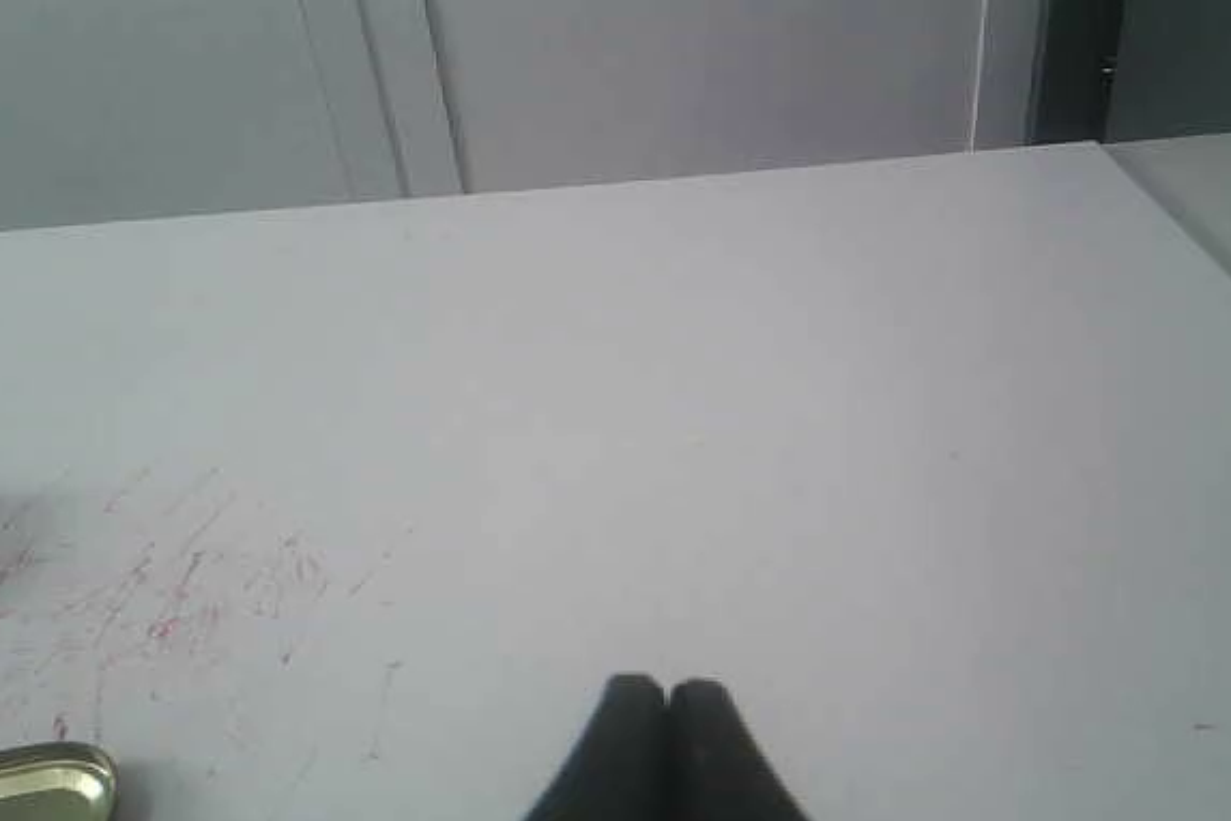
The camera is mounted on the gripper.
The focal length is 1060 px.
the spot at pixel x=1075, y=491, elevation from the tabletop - 0.0 inches
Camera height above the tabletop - 9.9 inches
